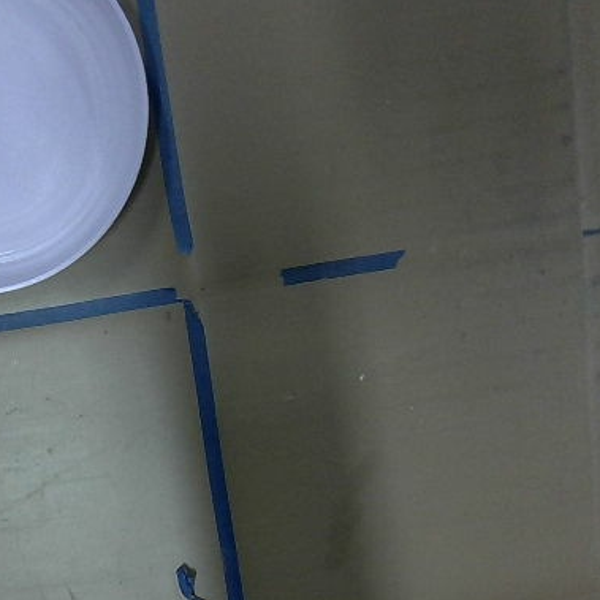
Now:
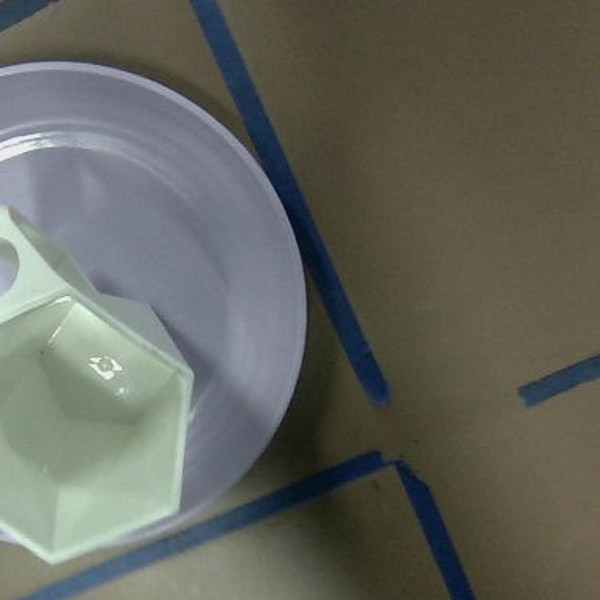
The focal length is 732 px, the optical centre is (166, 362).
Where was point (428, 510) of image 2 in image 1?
[198, 343]
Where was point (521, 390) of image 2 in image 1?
[283, 272]
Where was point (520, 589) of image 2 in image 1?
[248, 420]
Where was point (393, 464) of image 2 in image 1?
[182, 302]
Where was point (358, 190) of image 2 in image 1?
[207, 92]
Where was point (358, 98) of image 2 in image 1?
[223, 27]
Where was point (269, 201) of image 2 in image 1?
[139, 71]
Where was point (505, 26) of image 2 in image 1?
[332, 9]
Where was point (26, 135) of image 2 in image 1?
out of view
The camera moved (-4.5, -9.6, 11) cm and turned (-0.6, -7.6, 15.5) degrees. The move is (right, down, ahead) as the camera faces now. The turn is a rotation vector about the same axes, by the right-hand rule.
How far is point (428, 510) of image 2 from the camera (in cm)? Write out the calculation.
In image 1: (198, 343)
Lens distortion: small
With the camera's turn undone = (198, 343) rotated by (0.6, 7.6, -15.5) degrees = (288, 314)
Shift in y = 314 - 510 = -196 px
Pixels from centre = 314 - 362 = -48 px
Depth = (focal length * move down - pixels from centre * move ahead) / shift = (732 * (-9.6) - (-48) * 11) / (-196) = (-7027.2 - (-528)) / (-196) = -6499.2 / (-196) = 33.2 cm
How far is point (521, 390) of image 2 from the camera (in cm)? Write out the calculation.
In image 1: (283, 272)
Lens distortion: small
With the camera's turn undone = (283, 272) rotated by (0.6, 7.6, -15.5) degrees = (354, 219)
Shift in y = 219 - 390 = -171 px
Pixels from centre = 219 - 362 = -143 px
Depth = (focal length * move down - pixels from centre * move ahead) / shift = (732 * (-9.6) - (-143) * 11) / (-171) = (-7027.2 - (-1573)) / (-171) = -5454.2 / (-171) = 31.9 cm
